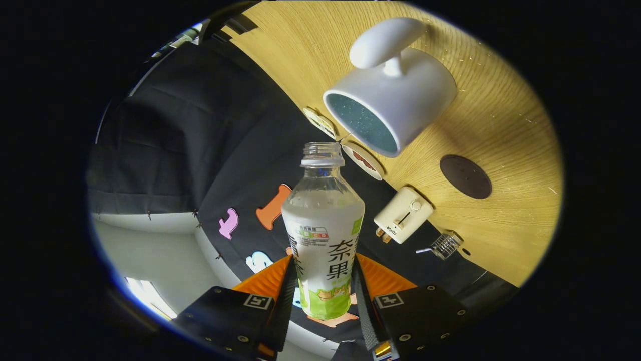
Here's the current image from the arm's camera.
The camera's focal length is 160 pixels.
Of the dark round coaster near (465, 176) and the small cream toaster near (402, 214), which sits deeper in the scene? The small cream toaster is further away.
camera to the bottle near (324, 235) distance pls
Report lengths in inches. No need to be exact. Maybe 4 inches.
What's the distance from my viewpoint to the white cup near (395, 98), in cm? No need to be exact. Somewhere near 9 centimeters.
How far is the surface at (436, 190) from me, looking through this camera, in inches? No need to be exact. 14 inches.
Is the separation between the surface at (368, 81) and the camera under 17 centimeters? Yes.
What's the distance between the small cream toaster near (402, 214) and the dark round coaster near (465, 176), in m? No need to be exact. The distance is about 0.27 meters.
